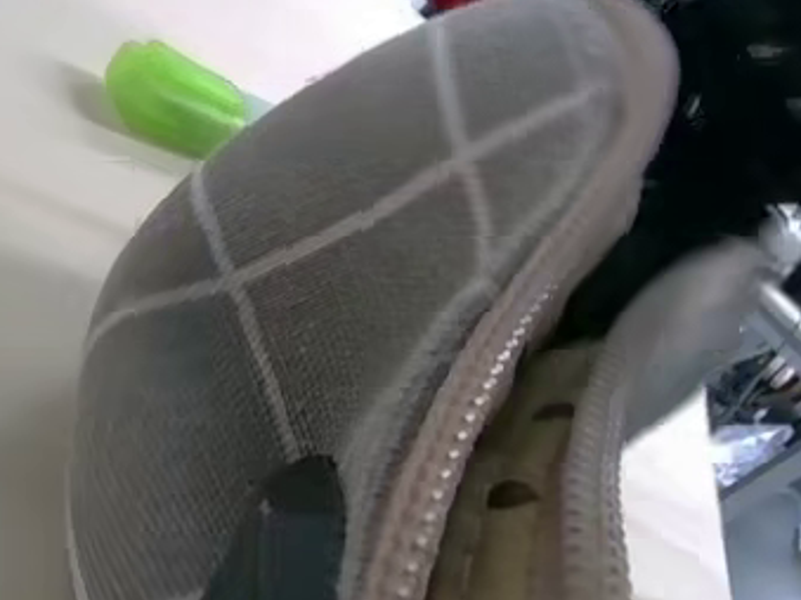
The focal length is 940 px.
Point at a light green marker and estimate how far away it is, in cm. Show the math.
Position in the image: (176, 90)
Opposite edges: (152, 142), (198, 62)
Span in pixels = sqrt((198 - 152)^2 + (142 - 62)^2) = 92 px
Physical span ≈ 2.7 cm
Distance from the camera = focal length * physical span / span in pixels = 940 * 2.7 / 92 = 27.6 cm
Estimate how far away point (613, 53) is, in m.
0.103
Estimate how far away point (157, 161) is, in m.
0.259
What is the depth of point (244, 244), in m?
0.111
